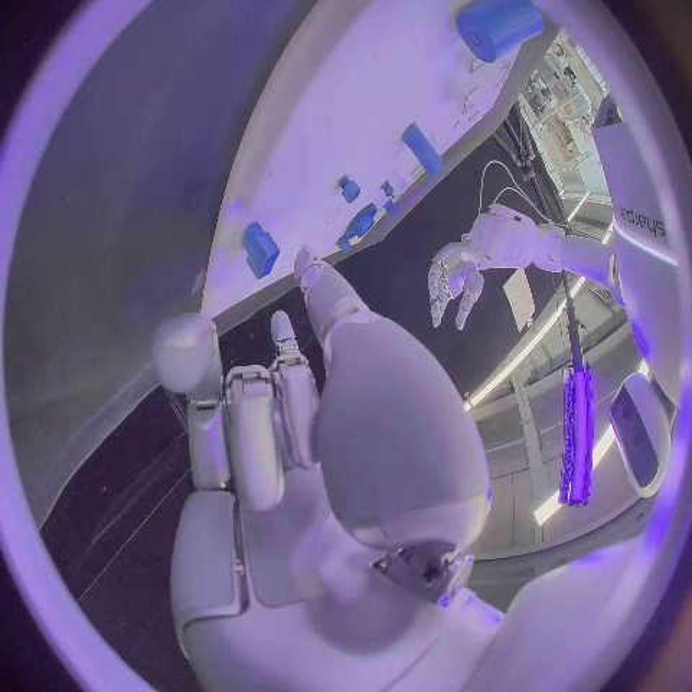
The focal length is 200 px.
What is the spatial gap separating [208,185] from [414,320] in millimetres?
1144

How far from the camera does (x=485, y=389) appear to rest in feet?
7.047

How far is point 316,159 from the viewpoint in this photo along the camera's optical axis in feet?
0.268

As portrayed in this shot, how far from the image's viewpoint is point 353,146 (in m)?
0.091

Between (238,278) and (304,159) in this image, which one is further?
(238,278)

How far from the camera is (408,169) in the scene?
229 millimetres

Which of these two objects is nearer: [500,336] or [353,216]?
[353,216]

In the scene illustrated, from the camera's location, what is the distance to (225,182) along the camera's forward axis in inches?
2.81

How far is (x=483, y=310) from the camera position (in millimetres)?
1010

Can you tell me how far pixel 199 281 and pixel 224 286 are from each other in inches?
1.23

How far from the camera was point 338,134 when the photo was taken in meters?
0.075

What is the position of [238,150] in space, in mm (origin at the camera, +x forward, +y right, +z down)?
(63, -45, -69)

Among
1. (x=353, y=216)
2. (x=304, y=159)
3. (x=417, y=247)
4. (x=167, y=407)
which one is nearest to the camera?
(x=304, y=159)

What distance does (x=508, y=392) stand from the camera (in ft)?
8.152

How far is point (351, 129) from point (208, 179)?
72mm

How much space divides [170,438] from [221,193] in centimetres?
73.2

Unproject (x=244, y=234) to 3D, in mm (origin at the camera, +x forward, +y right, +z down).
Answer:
(110, -62, -58)

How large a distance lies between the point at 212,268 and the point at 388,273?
3.430 ft

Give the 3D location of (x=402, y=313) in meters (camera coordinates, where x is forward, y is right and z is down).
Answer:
(1.090, 0.372, -0.149)

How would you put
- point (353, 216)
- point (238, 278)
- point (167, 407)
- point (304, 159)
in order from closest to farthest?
point (304, 159) < point (238, 278) < point (353, 216) < point (167, 407)

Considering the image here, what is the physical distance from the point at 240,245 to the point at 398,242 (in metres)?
1.047

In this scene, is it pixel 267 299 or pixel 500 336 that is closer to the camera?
pixel 267 299

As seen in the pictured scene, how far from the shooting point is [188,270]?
0.093 m
